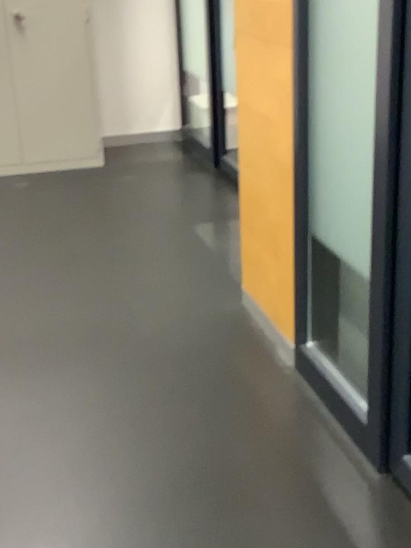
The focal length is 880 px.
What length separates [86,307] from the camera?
139 inches

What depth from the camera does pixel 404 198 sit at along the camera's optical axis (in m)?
2.02

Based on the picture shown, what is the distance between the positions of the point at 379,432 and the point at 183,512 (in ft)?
1.82

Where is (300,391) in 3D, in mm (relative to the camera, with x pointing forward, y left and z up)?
(2885, -310, -383)

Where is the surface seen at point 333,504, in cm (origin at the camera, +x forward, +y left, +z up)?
(230, -33, -60)

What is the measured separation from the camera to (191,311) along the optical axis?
11.4ft

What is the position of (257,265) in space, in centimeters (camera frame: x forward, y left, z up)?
(322, -19, 3)

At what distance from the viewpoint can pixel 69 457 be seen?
256cm

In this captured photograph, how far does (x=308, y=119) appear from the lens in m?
2.68

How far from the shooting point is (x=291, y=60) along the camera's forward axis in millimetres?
2646

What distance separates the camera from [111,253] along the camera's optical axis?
408cm

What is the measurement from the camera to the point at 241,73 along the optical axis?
123 inches

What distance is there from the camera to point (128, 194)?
494cm
